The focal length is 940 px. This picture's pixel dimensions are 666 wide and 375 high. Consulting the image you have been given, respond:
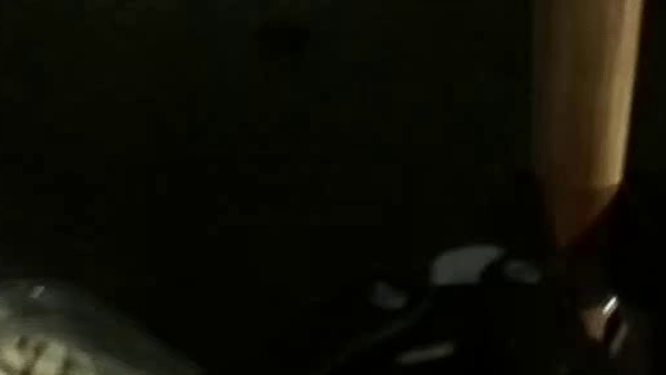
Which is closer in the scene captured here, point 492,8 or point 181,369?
point 181,369

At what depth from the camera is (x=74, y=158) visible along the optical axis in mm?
284

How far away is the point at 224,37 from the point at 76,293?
0.092 meters

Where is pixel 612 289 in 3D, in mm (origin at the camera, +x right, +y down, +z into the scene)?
(48, 18, 159)

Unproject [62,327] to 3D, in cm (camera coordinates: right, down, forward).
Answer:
(-7.5, 3.8, 27.0)

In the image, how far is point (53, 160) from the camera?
281 millimetres

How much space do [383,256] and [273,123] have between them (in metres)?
0.085

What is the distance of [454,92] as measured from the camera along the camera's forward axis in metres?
0.369

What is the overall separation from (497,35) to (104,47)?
6.49 inches

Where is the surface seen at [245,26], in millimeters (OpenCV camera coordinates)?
(-28, -52, 302)

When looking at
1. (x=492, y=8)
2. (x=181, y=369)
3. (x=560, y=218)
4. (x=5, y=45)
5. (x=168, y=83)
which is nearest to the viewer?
(x=560, y=218)

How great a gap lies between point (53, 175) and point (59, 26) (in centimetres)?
4.5

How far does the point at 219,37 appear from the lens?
299mm

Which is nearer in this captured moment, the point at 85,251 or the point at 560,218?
the point at 560,218

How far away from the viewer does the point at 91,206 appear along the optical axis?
0.293m

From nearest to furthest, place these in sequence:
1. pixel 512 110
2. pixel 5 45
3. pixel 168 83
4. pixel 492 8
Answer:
pixel 5 45 → pixel 168 83 → pixel 492 8 → pixel 512 110

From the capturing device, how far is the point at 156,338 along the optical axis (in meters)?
0.325

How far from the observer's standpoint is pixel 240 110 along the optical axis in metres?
0.313

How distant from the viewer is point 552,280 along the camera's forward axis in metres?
0.124

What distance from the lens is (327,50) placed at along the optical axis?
32.5cm

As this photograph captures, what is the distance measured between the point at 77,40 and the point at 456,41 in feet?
0.493

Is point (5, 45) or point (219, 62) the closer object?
point (5, 45)

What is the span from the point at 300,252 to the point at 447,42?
0.098 metres
